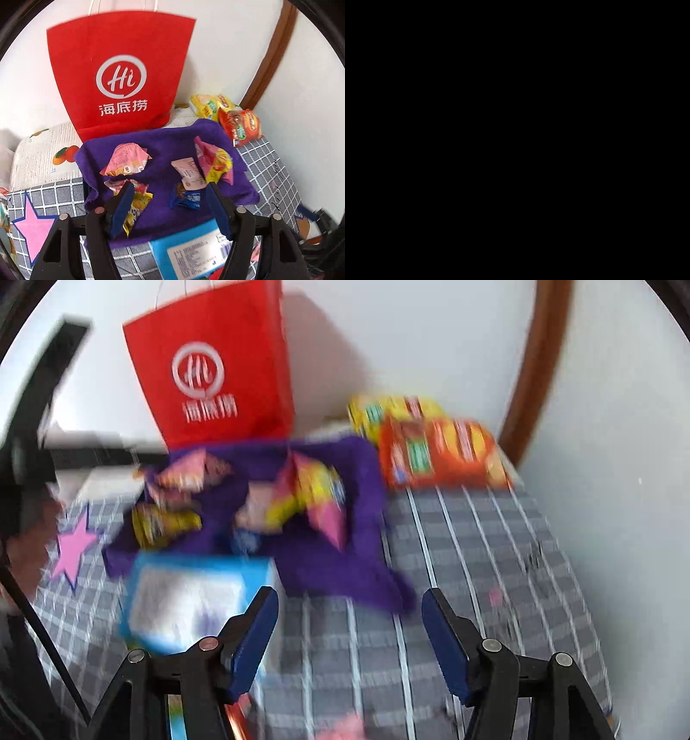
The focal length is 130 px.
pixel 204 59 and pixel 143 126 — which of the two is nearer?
pixel 143 126

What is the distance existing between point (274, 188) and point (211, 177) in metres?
0.249

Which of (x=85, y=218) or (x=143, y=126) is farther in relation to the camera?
(x=143, y=126)

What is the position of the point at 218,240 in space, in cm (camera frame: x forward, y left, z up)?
(15.7, -7.3, -13.7)

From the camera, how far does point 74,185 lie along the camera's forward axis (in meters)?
0.210

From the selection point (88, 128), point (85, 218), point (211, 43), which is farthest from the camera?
point (211, 43)

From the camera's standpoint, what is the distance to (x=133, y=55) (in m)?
0.154

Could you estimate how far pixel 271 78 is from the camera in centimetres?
40.5

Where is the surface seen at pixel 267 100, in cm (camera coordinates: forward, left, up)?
(47.1, -46.2, 23.3)

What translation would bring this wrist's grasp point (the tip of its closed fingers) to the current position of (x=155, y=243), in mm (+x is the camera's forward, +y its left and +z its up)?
(14, 20, -92)

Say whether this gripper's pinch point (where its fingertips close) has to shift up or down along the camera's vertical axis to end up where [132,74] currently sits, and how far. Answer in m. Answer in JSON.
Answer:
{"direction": "up", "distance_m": 0.155}

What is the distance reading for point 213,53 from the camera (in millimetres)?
310

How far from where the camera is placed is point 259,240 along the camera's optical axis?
0.205 meters

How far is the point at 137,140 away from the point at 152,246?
20.5cm

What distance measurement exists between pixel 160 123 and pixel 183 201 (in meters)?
0.189

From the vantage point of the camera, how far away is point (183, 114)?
0.395 m

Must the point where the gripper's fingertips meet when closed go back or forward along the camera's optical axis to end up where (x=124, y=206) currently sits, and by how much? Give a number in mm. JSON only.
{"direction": "back", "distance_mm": 45}

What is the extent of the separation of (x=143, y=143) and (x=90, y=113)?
0.130m

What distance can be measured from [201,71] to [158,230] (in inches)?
17.21

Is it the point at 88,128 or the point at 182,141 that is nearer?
the point at 88,128

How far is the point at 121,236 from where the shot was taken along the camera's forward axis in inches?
6.77

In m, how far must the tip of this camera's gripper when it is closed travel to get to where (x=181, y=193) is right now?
0.115

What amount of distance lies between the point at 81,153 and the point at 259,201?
1.368ft

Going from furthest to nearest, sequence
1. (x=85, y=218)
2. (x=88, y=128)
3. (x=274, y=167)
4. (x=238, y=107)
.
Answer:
(x=238, y=107) > (x=274, y=167) > (x=88, y=128) > (x=85, y=218)

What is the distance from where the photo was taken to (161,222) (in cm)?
20.9

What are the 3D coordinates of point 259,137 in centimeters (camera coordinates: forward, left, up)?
(38.5, -31.0, 4.2)

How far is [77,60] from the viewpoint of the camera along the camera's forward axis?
0.393 feet
